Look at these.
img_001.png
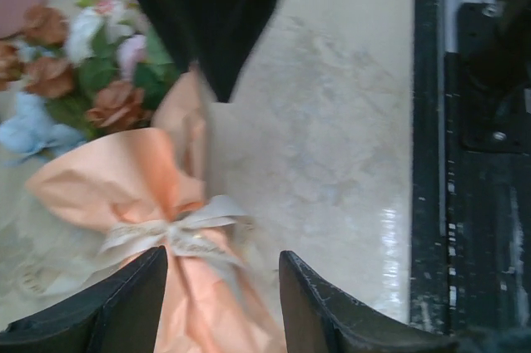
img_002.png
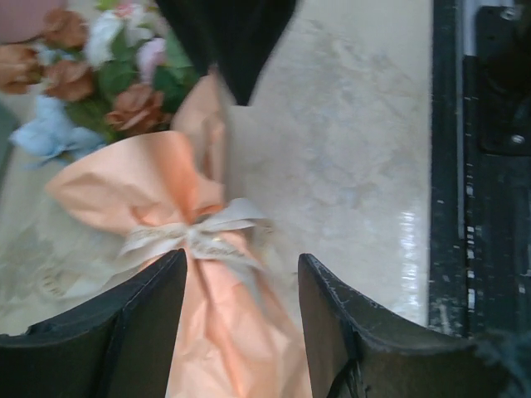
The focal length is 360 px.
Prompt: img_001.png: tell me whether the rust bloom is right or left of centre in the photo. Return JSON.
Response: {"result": "left"}

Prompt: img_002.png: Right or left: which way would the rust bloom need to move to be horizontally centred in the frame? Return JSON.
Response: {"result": "right"}

